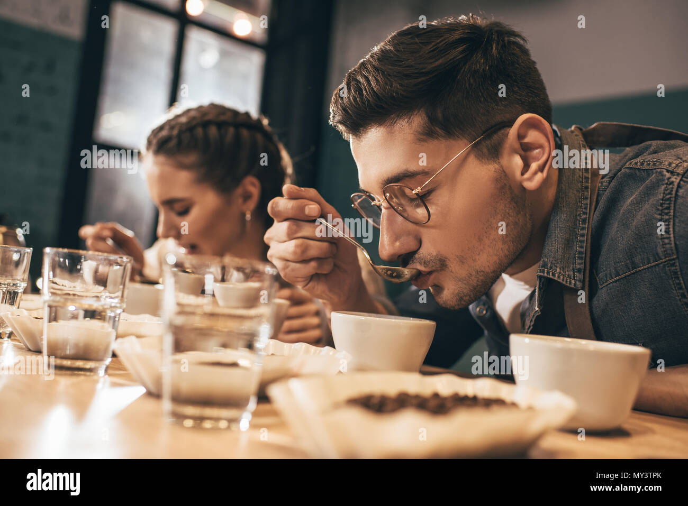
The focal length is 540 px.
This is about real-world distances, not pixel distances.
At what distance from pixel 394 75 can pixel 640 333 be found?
71 centimetres

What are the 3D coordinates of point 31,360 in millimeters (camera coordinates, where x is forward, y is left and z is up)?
(683, 392, -135)

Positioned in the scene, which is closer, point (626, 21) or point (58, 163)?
point (626, 21)

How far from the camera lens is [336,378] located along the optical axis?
1.43 ft

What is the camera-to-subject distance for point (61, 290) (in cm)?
63

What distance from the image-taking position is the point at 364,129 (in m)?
1.23

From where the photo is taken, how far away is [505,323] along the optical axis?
1.41 meters

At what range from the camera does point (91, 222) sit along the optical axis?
158 inches

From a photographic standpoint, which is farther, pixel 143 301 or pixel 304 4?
pixel 304 4

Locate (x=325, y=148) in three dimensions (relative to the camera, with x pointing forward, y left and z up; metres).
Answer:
(4.71, 0.16, 0.91)

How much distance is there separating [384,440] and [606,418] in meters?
0.33

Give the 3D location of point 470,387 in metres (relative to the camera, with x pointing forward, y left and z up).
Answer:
(0.53, -0.12, -0.13)

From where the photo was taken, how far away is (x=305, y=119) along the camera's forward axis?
450 cm

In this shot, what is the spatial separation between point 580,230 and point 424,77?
0.46m

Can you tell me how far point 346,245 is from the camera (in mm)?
1363

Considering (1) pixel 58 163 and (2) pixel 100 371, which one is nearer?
(2) pixel 100 371

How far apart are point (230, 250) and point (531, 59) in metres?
1.45

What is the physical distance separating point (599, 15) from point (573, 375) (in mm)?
3359

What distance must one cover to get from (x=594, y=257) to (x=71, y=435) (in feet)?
3.23

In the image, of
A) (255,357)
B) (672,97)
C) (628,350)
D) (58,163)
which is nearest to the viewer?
(255,357)

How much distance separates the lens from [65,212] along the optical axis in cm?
380

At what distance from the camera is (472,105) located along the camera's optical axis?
1.19m

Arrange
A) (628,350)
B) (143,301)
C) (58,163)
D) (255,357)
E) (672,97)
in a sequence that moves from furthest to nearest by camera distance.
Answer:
(58,163), (672,97), (143,301), (628,350), (255,357)
